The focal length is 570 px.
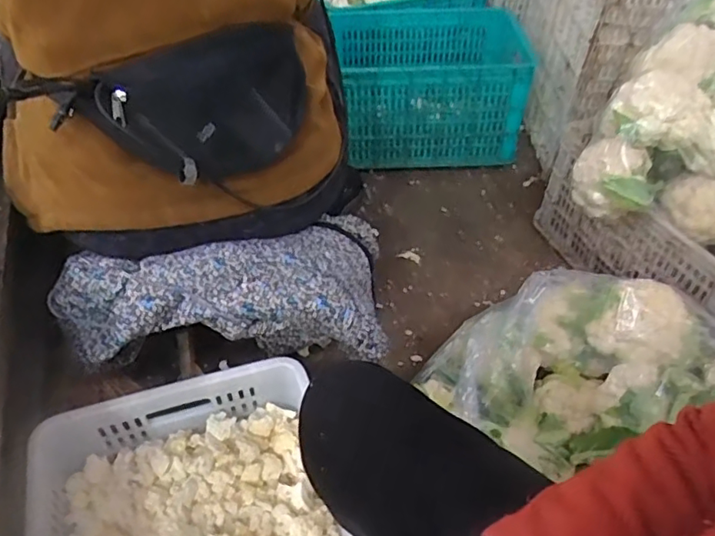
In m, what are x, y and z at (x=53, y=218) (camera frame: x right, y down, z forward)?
(-0.389, -0.062, 0.743)

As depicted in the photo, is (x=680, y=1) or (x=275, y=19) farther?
(x=680, y=1)

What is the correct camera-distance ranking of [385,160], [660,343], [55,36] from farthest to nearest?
[385,160]
[660,343]
[55,36]

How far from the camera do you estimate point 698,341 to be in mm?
787

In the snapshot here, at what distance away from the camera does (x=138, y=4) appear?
0.665 m

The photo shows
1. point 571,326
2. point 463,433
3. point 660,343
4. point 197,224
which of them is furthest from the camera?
point 571,326

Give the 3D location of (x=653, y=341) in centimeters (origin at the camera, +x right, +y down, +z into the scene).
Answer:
(45.1, 11.4, 87.0)

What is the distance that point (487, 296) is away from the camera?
48.88 inches

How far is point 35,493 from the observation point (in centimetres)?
67.9

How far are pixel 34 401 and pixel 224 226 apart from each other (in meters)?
0.355

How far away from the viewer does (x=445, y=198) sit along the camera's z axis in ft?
4.724

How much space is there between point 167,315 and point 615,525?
1.877 feet

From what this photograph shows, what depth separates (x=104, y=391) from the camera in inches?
38.01

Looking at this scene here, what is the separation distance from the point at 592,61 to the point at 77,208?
1.057 m

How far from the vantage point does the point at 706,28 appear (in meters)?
1.041

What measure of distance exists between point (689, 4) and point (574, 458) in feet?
2.746

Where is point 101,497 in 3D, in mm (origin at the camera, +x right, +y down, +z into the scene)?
(-330, 296, 720)

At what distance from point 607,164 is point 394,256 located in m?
0.502

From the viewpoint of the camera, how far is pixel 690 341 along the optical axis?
2.587 ft

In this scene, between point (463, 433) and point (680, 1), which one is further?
point (680, 1)

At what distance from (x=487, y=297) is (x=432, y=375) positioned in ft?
1.226

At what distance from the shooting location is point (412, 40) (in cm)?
169.3

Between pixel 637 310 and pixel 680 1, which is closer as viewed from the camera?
pixel 637 310
